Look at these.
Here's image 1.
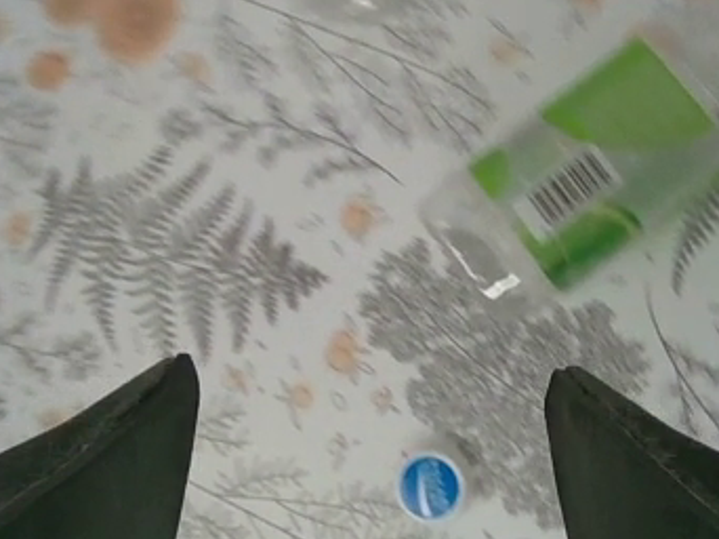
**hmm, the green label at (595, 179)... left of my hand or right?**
Right

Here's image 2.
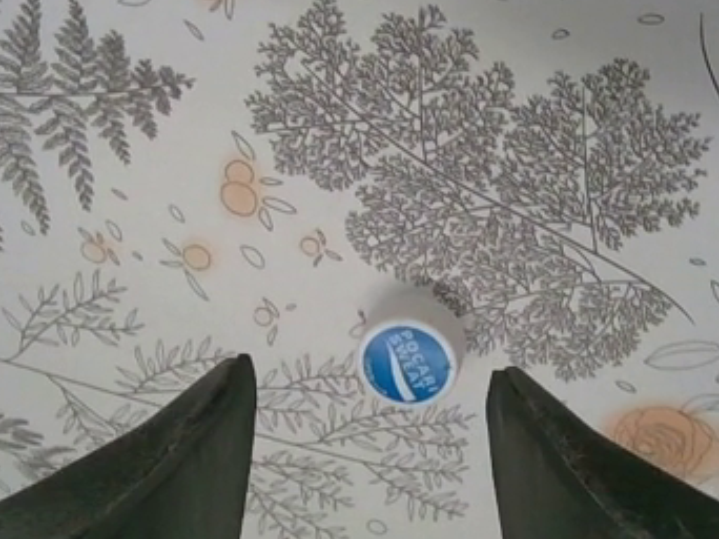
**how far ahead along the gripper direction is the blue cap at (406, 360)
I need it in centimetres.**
Roughly 4.8 centimeters

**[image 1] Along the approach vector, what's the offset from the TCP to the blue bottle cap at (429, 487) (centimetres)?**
Roughly 6.3 centimeters

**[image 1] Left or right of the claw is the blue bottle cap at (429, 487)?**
Right

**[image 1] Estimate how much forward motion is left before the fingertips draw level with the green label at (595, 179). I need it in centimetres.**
Roughly 11.6 centimeters

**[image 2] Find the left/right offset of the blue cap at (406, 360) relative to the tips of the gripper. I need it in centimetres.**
Right 0.9 centimeters

